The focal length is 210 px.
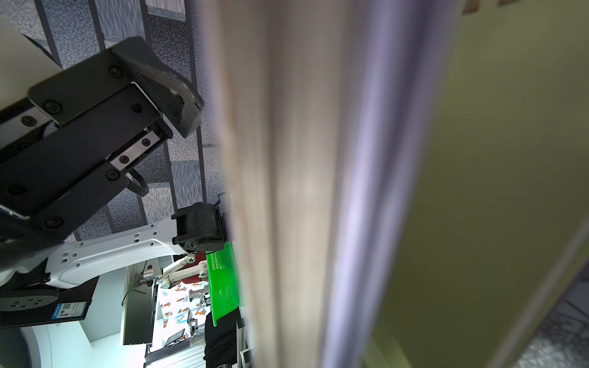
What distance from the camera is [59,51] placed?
0.455m

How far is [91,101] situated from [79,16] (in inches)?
21.44

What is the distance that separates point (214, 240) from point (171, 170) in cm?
37.5

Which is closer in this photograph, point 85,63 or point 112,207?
point 85,63

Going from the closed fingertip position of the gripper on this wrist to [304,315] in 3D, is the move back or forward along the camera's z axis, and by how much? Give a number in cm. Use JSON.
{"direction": "back", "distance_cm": 4.2}

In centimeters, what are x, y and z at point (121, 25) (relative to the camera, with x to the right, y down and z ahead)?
(-40.8, -34.7, 47.8)

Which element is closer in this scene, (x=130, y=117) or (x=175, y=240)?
(x=130, y=117)

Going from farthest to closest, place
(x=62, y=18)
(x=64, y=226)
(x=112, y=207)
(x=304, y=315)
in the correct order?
(x=112, y=207)
(x=62, y=18)
(x=64, y=226)
(x=304, y=315)

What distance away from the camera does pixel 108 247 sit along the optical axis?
1.142 feet

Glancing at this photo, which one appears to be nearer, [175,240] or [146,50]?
[146,50]

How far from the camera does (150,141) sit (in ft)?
0.556

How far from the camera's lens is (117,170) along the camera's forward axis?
14.5cm

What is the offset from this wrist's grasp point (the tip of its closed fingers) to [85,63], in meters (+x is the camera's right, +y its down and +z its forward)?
(-0.133, -0.121, 0.033)

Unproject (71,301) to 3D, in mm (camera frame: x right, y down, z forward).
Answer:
(-703, 337, 640)

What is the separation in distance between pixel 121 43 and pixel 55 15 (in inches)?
21.61

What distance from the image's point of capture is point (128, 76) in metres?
0.147

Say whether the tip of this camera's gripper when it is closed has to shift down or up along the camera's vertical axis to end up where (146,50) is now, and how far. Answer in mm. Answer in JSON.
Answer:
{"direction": "up", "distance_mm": 132}

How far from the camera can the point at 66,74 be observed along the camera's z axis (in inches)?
4.85

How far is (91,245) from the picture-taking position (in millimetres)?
346

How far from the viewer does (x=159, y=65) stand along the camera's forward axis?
0.428 feet

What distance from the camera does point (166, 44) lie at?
1.725ft

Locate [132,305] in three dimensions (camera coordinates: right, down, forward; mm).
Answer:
(-638, 433, 795)

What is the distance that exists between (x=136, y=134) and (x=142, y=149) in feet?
0.041

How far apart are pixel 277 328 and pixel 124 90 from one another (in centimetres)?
18.1

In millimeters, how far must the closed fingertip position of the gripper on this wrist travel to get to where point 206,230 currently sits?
336

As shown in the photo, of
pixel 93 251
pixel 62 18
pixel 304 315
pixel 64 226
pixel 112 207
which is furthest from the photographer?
pixel 112 207

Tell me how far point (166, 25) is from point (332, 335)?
2.286 ft
